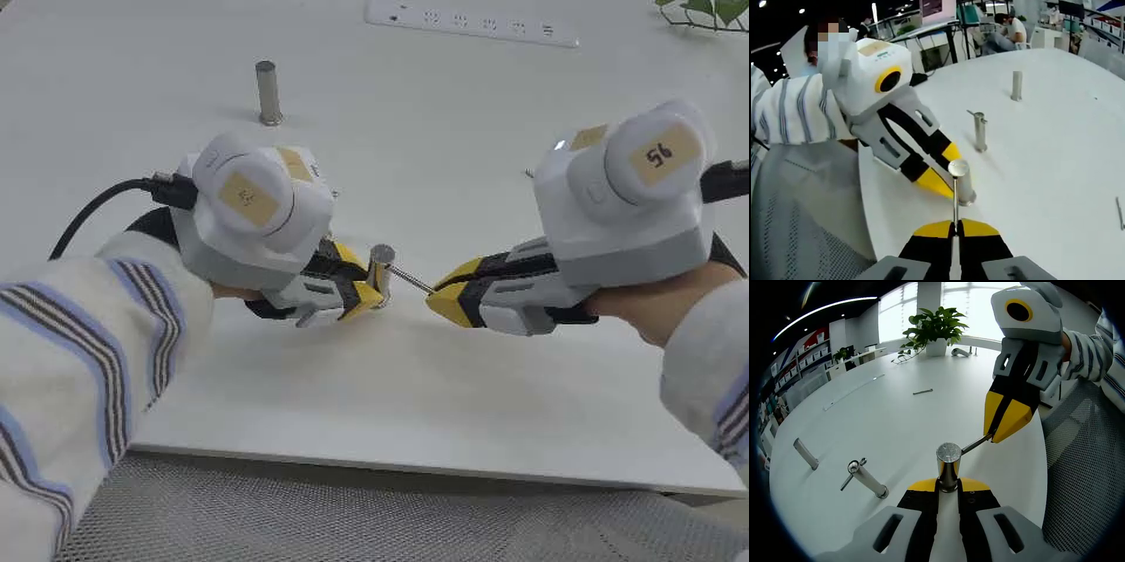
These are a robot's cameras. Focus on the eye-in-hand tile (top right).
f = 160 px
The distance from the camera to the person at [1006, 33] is 173.2 centimetres.
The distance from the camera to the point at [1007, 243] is 12.6 centimetres.
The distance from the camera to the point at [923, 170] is 15.3 centimetres.
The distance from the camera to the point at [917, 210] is 18.2 centimetres.
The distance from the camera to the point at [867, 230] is 17.3 centimetres.
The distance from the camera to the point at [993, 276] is 4.0 centimetres.
